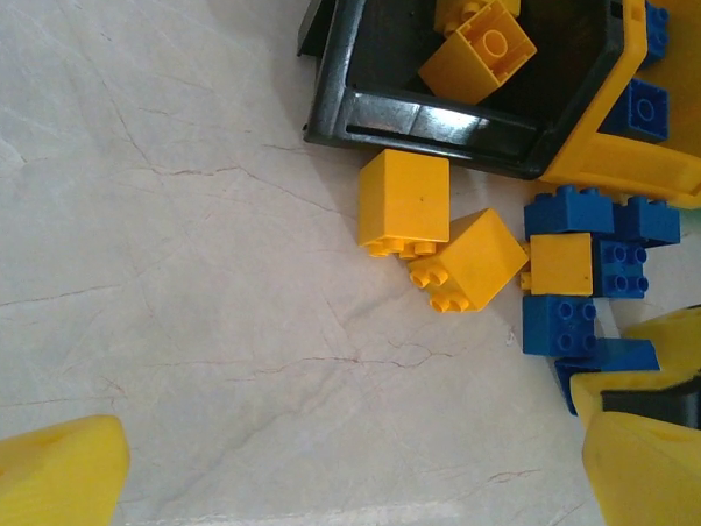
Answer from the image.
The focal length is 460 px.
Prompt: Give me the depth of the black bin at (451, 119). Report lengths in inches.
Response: 7.8 inches.

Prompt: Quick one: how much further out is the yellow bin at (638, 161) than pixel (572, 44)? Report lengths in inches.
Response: 1.2 inches.

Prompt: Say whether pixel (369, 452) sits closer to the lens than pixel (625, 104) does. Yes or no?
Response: Yes.

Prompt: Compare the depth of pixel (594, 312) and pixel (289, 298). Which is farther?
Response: Pixel (594, 312).

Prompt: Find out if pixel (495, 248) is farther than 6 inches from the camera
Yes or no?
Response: Yes.

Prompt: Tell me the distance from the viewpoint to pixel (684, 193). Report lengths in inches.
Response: 10.1 inches.

